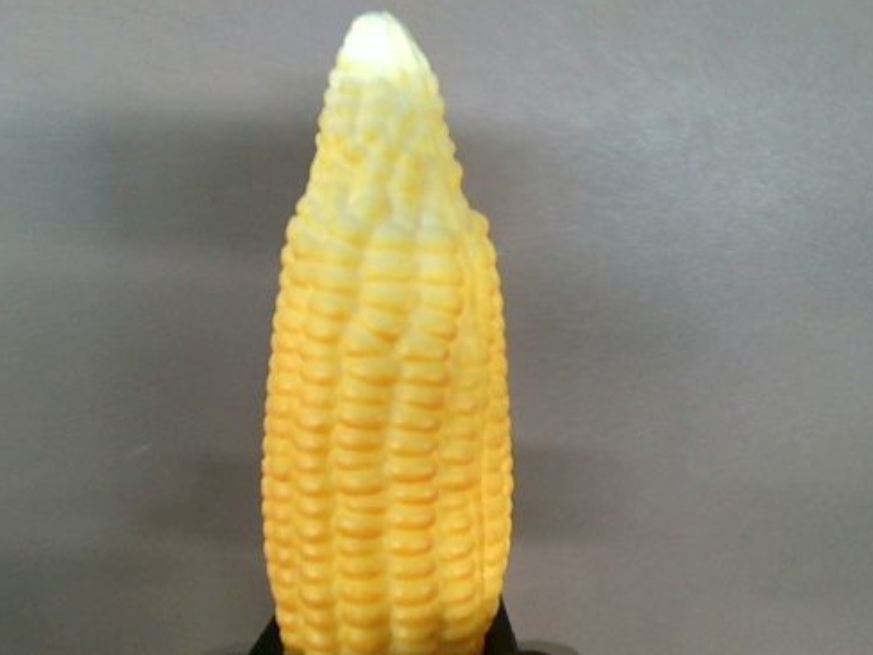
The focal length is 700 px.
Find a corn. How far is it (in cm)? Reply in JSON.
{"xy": [389, 467], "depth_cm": 10.9}
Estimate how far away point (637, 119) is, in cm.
17.3
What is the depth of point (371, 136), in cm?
10.7
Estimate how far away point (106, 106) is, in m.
0.178
